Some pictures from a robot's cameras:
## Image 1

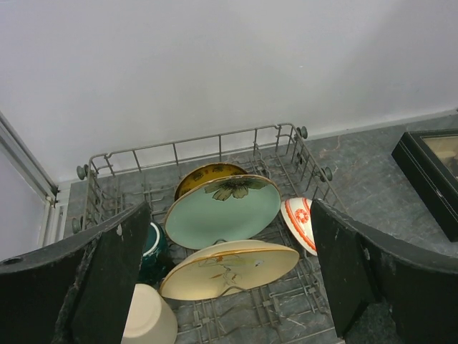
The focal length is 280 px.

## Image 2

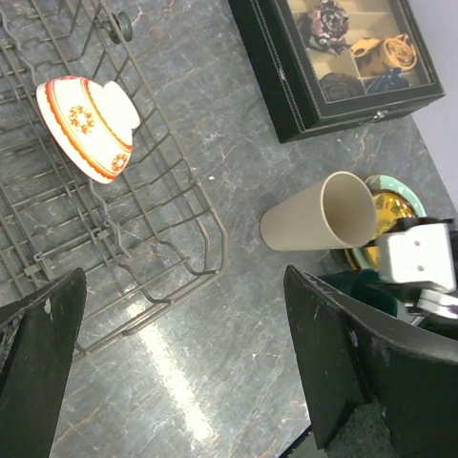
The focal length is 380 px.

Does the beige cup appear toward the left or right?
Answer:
right
